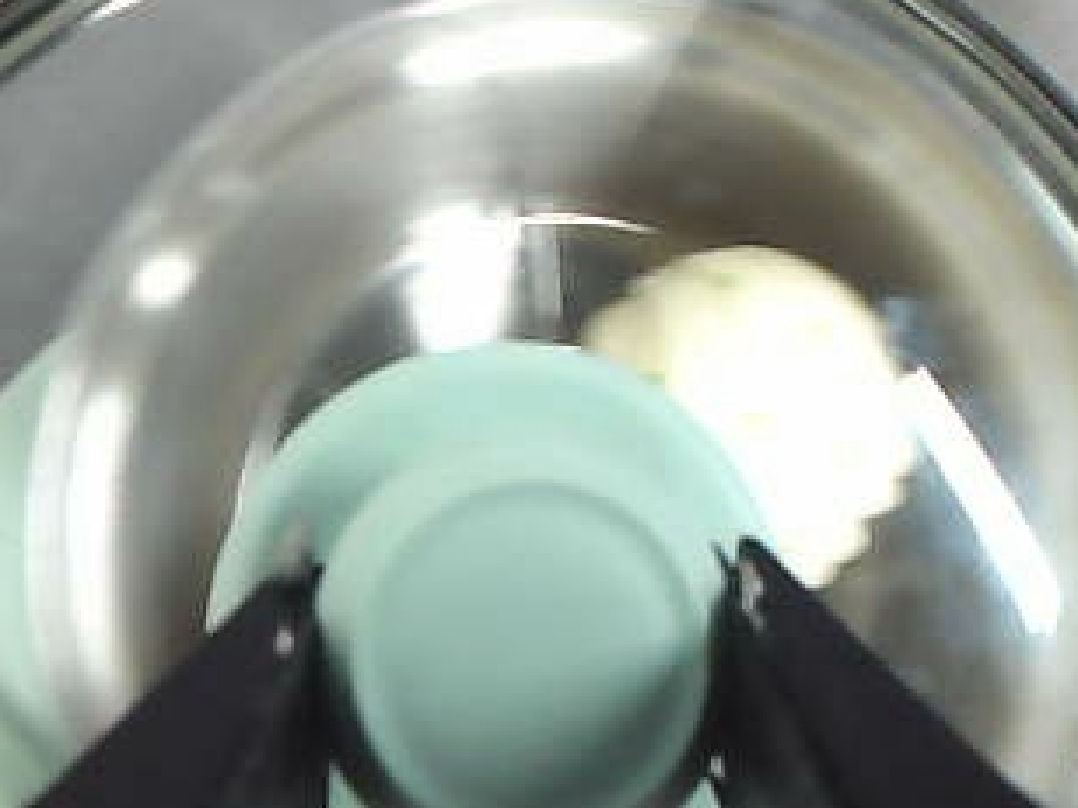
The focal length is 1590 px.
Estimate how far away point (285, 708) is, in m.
0.099
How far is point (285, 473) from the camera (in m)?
0.127
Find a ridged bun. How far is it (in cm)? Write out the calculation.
Location: (778, 393)
Endpoints: (670, 262), (892, 505)
Span in the image = sqrt((892 - 670)^2 + (505 - 262)^2) = 329 px
Real span ≈ 3.8 cm
Distance from the camera = focal length * real span / span in the image = 1590 * 3.8 / 329 = 18.4 cm
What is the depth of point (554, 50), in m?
0.180
